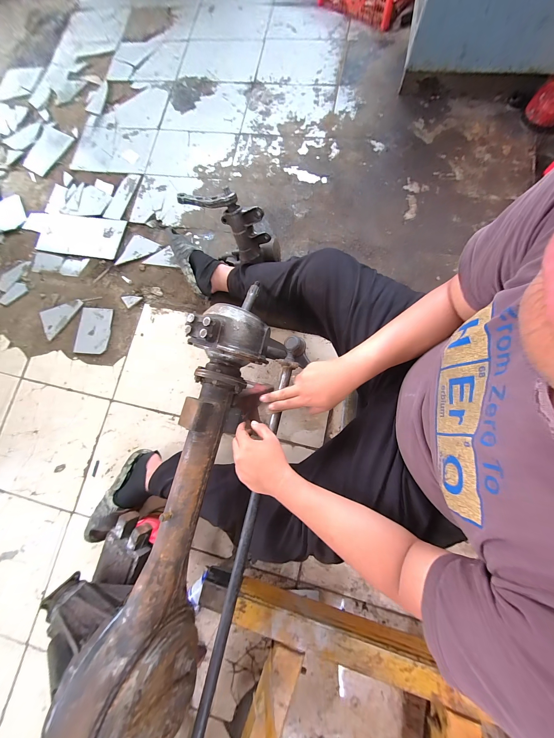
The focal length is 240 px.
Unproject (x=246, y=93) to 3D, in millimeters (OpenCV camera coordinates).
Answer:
(-135, -1200, 1038)

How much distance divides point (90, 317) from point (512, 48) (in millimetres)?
1516

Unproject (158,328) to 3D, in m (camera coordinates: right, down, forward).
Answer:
(-0.456, -0.154, 0.912)

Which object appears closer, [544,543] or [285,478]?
[544,543]

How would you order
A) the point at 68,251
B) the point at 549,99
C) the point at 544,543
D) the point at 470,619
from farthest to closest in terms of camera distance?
the point at 68,251 → the point at 549,99 → the point at 470,619 → the point at 544,543

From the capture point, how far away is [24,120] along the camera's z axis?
1.048 m

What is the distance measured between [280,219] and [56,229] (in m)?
0.926

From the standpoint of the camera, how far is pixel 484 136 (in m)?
0.850

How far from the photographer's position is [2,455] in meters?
0.813

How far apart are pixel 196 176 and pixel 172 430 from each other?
1.048 metres

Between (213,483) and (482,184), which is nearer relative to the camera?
(213,483)

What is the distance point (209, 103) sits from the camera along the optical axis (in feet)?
3.424

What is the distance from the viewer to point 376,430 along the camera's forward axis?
497mm

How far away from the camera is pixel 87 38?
1093 millimetres

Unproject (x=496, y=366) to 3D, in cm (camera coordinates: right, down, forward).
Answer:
(23.4, -0.3, 25.4)

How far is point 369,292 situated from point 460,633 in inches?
21.20

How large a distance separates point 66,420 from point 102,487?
0.271 metres

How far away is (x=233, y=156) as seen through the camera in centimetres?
100.9

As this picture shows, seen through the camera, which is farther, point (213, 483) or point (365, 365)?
point (213, 483)

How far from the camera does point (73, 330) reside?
35.84 inches

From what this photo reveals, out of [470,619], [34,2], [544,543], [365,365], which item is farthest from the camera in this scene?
[34,2]

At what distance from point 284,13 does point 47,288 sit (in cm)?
150.9

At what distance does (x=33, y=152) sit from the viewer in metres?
1.038
